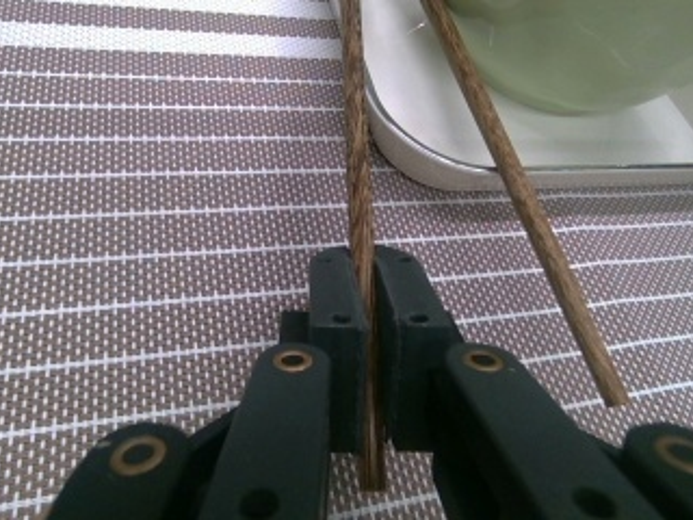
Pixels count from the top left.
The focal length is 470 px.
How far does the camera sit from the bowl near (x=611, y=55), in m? Its depth is about 0.137 m.
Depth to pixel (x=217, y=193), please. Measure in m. Close to 0.126 m.
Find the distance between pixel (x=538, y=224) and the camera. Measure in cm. It's about 10.3 cm away.
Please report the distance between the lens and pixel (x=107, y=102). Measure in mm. About 131 mm.
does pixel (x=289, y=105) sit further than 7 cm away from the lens Yes
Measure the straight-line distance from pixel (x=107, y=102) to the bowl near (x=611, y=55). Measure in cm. About 14.5 cm apart.
